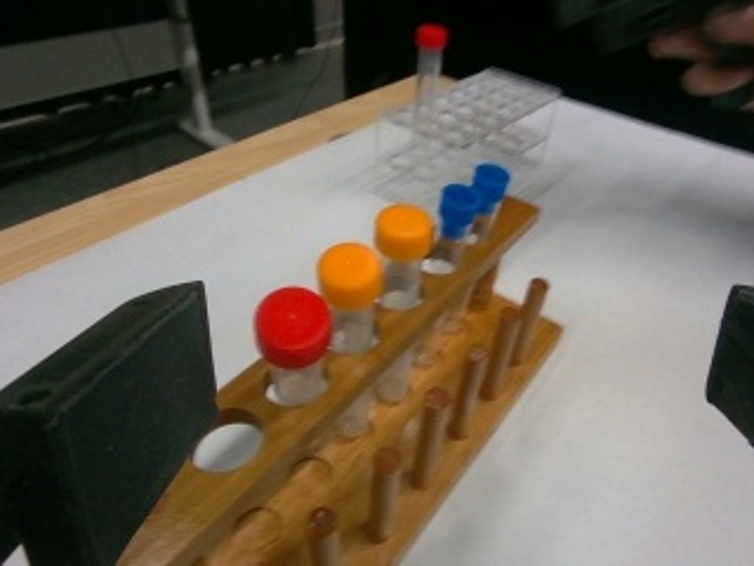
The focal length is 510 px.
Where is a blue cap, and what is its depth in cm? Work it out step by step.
Position in the image: (458, 201)
Endpoints: (459, 185), (459, 237)
Apparent size = 237 - 185 = 52 px
Actual size ~ 2.2 cm
Depth = focal length * actual size / apparent size = 510 * 2.2 / 52 = 21.6 cm
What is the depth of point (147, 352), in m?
0.071
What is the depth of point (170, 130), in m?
1.869
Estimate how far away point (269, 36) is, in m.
2.406
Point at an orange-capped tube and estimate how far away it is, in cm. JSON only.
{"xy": [352, 274], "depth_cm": 16.2}
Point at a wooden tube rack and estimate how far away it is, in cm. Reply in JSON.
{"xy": [229, 517], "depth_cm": 14.6}
